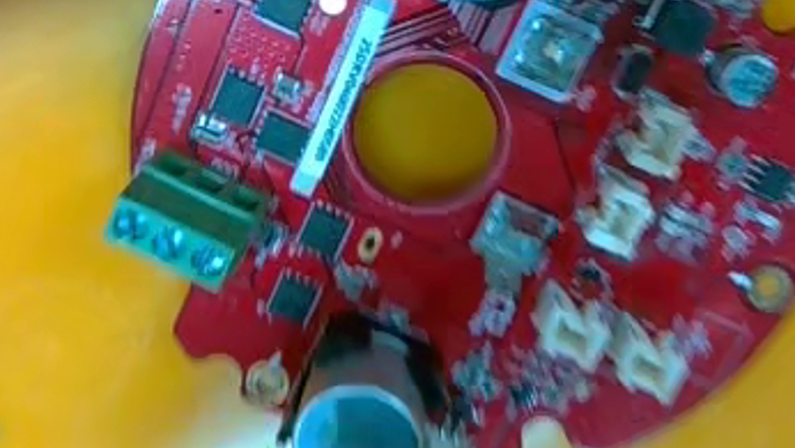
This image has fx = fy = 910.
Question: How wide do my fingers need to spread to hold the green block at (196, 224) in cm? Digits only.
Answer: 1.6

Question: How far away from the viewer does the green block at (196, 224) sit in cm? Digits only.
Answer: 10.7

